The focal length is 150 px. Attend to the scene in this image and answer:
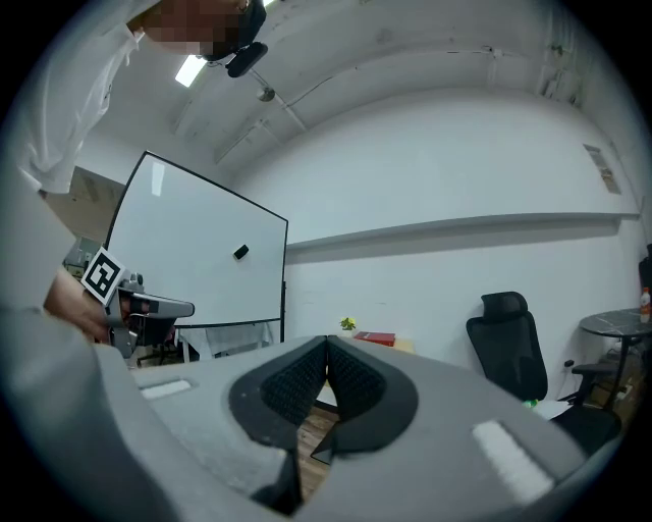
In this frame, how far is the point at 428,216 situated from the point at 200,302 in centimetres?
143.0

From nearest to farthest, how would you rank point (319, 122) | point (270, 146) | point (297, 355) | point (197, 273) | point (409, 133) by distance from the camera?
point (297, 355)
point (197, 273)
point (409, 133)
point (319, 122)
point (270, 146)

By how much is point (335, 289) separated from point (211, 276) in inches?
34.55

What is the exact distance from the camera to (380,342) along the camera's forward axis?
2.675 feet

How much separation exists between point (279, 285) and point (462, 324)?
1.34m

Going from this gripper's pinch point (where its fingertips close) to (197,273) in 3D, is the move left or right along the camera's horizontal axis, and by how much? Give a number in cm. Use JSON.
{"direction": "left", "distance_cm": 71.1}

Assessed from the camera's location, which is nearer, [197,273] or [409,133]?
[197,273]

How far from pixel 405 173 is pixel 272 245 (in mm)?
1165

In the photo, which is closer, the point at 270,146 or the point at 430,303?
the point at 430,303

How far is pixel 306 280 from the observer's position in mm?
1372

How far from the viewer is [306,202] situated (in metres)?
1.38

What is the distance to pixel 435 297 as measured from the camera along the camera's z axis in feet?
2.79

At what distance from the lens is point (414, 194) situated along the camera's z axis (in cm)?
90.3

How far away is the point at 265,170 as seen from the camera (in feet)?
6.36

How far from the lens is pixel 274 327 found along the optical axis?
1.43 m

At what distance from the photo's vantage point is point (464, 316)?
733 millimetres

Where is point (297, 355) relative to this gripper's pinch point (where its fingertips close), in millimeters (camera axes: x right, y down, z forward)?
(-9, 1, -29)

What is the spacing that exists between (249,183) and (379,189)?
6.657 ft

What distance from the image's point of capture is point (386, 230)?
100.6cm

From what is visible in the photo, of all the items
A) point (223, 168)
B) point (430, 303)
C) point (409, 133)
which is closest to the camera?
point (430, 303)

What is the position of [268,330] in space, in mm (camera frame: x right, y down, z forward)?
(-567, 712, 1400)

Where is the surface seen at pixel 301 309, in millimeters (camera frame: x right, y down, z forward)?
(-220, 451, 1337)

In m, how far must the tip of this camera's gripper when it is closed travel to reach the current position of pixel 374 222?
1.00

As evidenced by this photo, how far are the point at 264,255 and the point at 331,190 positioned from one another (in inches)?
30.69

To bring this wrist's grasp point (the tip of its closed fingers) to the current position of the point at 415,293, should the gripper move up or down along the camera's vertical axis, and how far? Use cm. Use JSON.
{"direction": "down", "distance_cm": 17.1}

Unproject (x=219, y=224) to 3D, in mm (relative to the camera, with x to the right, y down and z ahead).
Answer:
(-674, -219, 857)

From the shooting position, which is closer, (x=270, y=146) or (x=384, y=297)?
(x=384, y=297)
